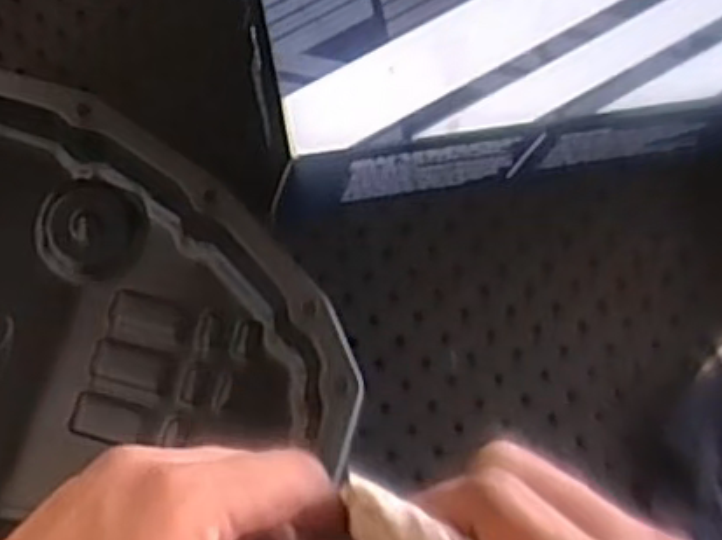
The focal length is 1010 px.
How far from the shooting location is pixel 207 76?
0.521 m

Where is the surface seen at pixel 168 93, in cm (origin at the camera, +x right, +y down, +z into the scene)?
(-10.0, -9.2, 51.6)

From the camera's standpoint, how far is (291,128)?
16.97 inches

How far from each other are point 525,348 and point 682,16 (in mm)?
163

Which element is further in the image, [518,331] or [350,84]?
[518,331]

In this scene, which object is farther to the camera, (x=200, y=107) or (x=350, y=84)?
(x=200, y=107)

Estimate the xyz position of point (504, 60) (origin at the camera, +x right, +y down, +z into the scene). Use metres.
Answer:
(0.059, -0.091, 0.458)

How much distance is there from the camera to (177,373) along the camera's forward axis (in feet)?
1.503

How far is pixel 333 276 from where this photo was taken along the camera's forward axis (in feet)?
1.657

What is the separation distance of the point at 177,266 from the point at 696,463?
10.06 inches

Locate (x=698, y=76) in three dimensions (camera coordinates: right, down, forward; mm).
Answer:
(141, -83, 470)

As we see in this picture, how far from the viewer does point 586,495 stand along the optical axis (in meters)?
0.309

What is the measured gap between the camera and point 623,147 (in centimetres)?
50.7

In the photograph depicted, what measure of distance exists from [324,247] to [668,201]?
17.0 cm

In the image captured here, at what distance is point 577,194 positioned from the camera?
21.06 inches

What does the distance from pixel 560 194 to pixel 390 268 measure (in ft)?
0.306

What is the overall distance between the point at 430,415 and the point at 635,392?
9.8 cm

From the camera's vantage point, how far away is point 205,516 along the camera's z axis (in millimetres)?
275

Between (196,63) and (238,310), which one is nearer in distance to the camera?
(238,310)

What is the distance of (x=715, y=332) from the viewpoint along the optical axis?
51.8 centimetres

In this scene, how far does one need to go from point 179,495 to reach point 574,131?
0.913ft
